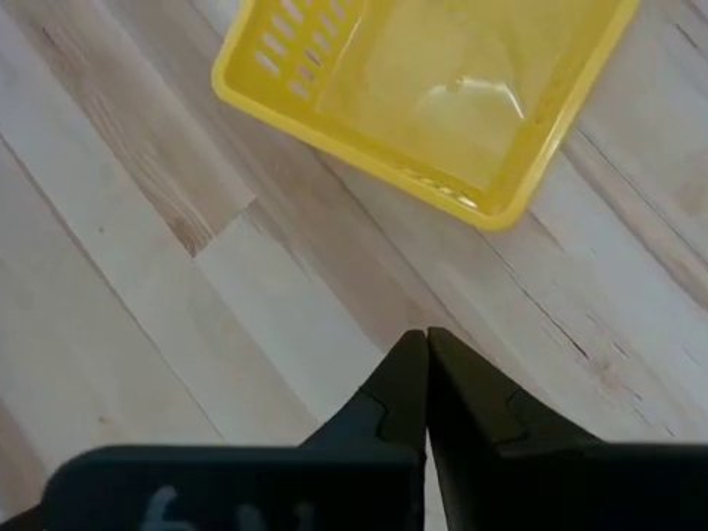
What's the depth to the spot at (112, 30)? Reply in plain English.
It's 9.6 inches away.
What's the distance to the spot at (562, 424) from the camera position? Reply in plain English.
Approximately 2.5 inches.
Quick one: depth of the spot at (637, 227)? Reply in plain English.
Estimated at 7.2 inches.
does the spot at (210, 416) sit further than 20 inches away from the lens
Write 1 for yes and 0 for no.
0
